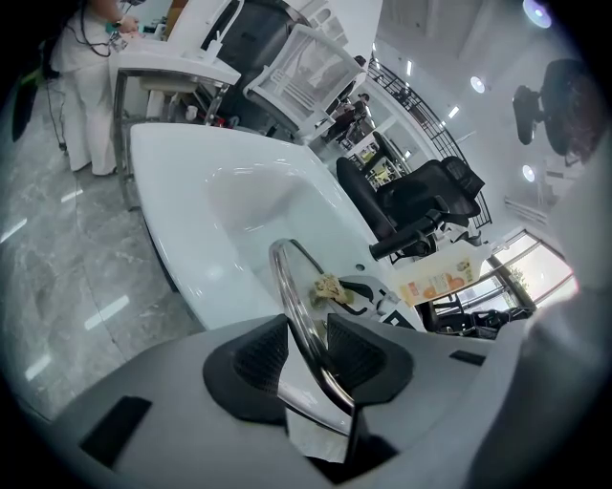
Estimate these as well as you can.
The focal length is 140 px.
Q: Less than 30 centimeters between the lens and point (381, 312)?
A: yes
Q: Less than 890 centimeters between the lens and point (397, 149)?
A: yes
Q: Less than 60 centimeters between the lens and point (317, 234)?
A: yes
Q: Less than 20 centimeters between the lens and point (281, 151)?
A: no
Q: Less than 30 centimeters between the lens and point (226, 177)?
A: yes
Q: Less than 12 centimeters between the lens and point (430, 292)?
A: no
Q: What's the distance from my viewpoint to point (284, 111) in centimeters?
A: 63.2 centimeters
Q: How far apart, point to point, are point (284, 111) and point (430, 292) in centimeters?
A: 101.6 centimeters
